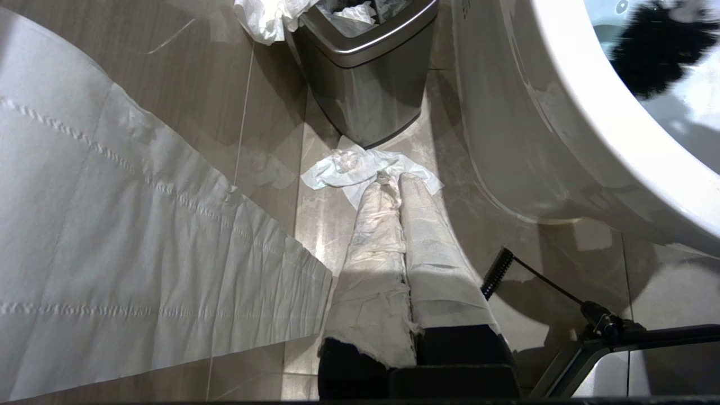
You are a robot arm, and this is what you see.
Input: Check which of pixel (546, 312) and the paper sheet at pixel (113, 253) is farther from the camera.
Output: pixel (546, 312)
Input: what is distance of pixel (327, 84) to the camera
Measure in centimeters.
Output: approximately 57.2 cm
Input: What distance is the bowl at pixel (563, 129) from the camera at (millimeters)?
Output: approximately 335 mm
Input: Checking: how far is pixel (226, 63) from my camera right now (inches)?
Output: approximately 16.7 in
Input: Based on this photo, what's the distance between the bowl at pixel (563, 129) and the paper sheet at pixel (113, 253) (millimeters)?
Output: approximately 354 mm
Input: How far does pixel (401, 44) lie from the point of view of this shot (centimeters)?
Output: approximately 48.3 cm
